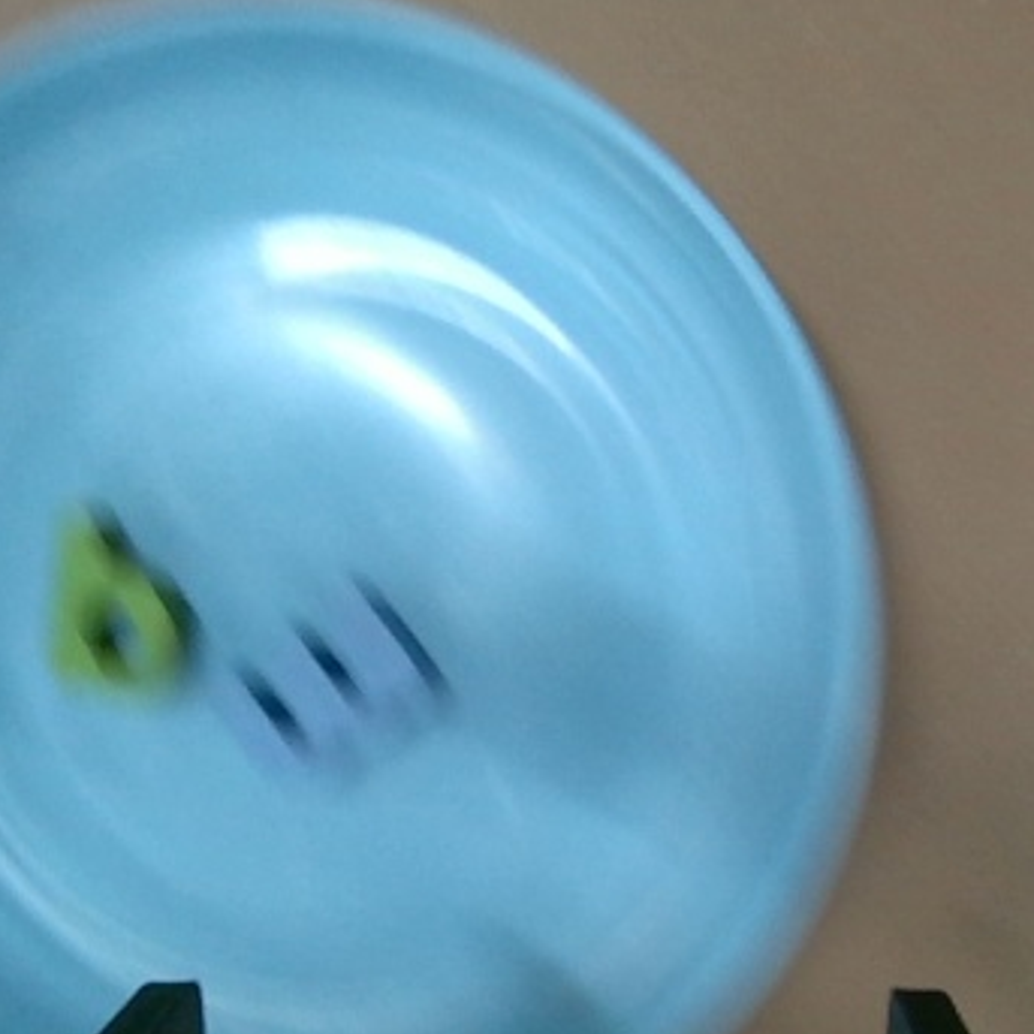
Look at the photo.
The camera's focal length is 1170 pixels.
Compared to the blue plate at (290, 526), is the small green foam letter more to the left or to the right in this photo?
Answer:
Left.
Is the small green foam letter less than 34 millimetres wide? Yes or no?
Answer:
Yes.
